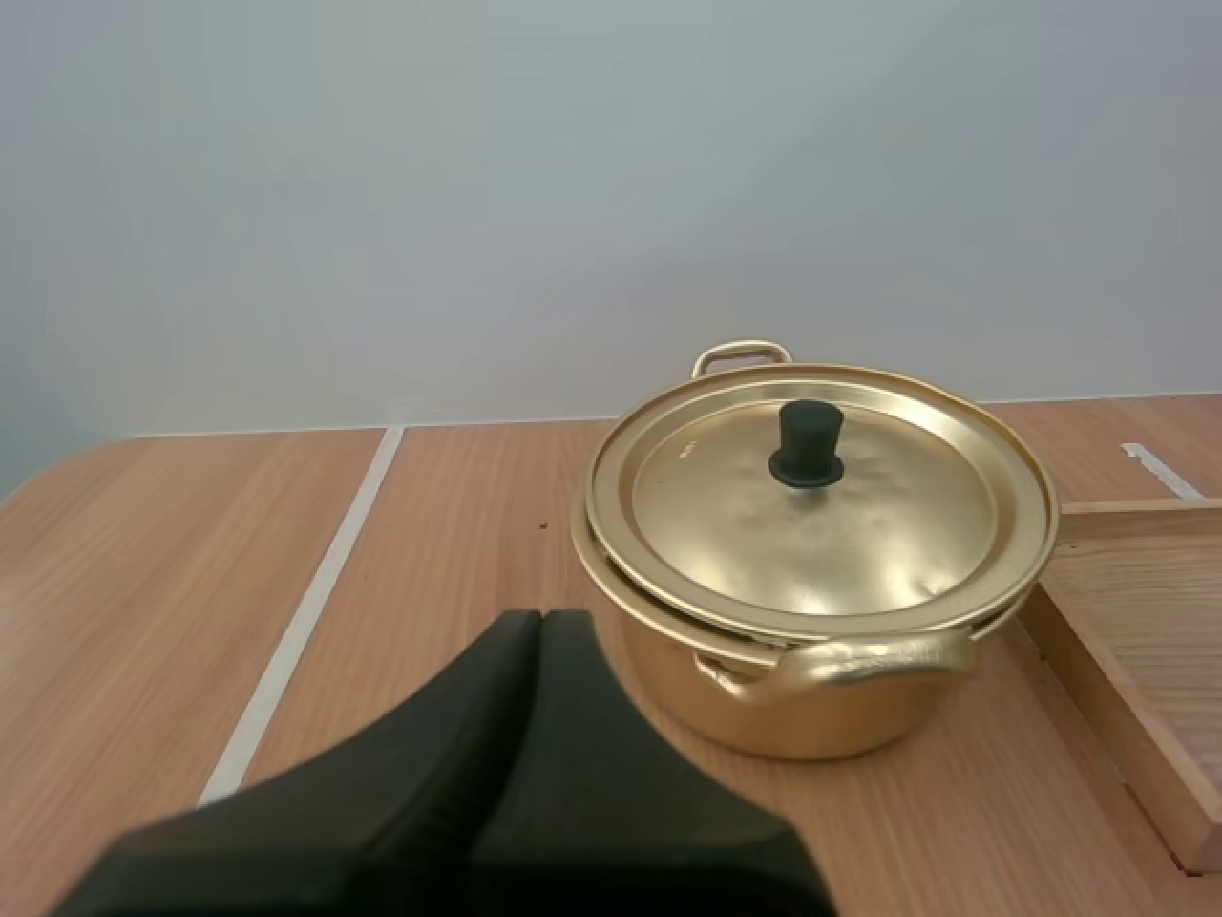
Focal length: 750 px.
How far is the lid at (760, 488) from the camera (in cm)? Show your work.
Physical size ≈ 16.5 cm
Opposite edges: (602, 448), (1046, 561)
Size in the image = √((1046 − 602)² + (561 − 448)²) = 458 px
Distance = focal length × physical size / size in the image = 750 × 16.5 / 458 = 27.0 cm
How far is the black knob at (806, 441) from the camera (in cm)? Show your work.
Physical size ≈ 3.2 cm
Opposite edges: (806, 400), (806, 488)
Size in the image = 488 − 400 = 88 px
Distance = focal length × physical size / size in the image = 750 × 3.2 / 88 = 27.3 cm
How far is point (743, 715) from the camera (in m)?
0.239
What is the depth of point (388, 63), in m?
0.381
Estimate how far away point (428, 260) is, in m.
0.435
